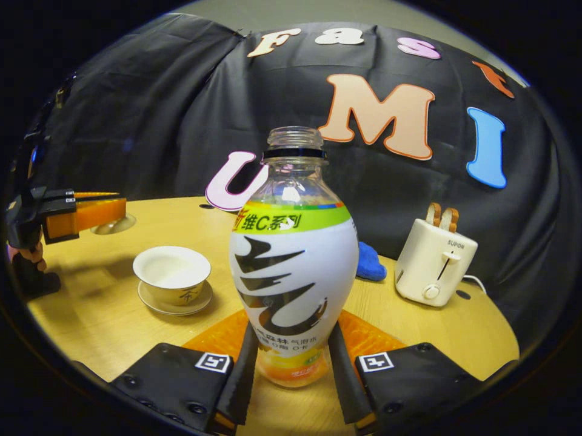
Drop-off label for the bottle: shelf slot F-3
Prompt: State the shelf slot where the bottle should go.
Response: The bottle should go in shelf slot F-3.

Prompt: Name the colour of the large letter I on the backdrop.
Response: Blue with an orange edge

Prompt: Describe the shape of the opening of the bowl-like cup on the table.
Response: The opening of the cup is round.

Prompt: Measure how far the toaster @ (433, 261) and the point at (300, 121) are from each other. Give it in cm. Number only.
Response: 63.5

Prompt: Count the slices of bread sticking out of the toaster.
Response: Two slices

